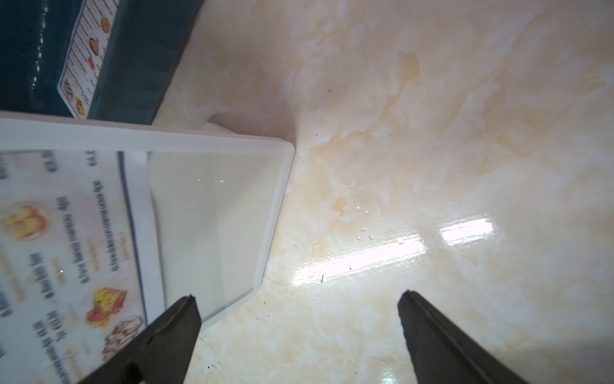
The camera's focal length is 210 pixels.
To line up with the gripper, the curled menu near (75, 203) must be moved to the right in this image.
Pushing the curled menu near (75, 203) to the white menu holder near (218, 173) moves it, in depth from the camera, farther
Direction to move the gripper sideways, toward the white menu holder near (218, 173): left.
